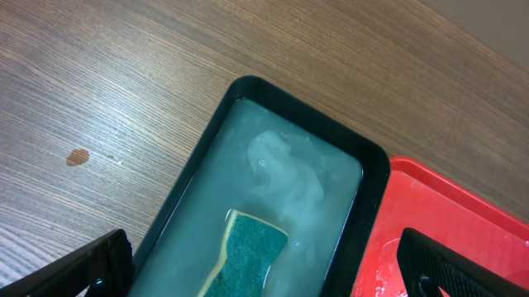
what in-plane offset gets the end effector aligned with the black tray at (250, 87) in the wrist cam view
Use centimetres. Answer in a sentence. To center the black tray at (250, 87) on the tool axis, the gripper moves 1.4 cm to the left and 0.7 cm up.
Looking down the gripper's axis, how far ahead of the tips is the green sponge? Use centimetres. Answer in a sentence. Projected onto the approach axis, the distance from the fingertips to the green sponge comes to 11.1 cm.
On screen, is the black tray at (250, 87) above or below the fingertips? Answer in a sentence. In the image, the black tray at (250, 87) is above the fingertips.
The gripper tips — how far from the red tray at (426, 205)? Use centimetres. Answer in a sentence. The separation between the fingertips and the red tray at (426, 205) measures 30.6 cm.
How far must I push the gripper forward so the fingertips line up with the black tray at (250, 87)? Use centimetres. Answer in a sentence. The black tray at (250, 87) lies ahead of the gripper tips, along the gripper axis, by 20.4 cm.
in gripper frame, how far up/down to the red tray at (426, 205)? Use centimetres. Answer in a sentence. The up/down offset of the red tray at (426, 205) from the tool axis, in the tool frame, is 13.2 cm down.
